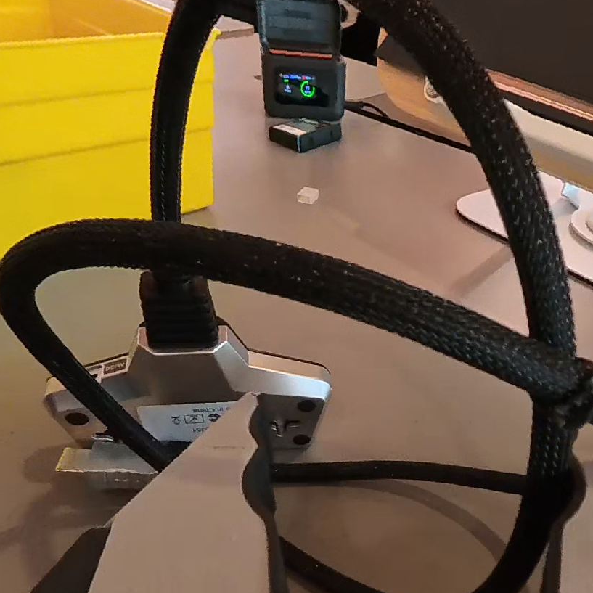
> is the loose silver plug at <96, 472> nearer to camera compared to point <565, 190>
yes
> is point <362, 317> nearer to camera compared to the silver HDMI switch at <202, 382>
yes
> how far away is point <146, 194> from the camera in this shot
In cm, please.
41.5
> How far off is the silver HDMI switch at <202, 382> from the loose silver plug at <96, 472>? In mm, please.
51
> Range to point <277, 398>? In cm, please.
22.1
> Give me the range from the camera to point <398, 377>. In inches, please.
11.3
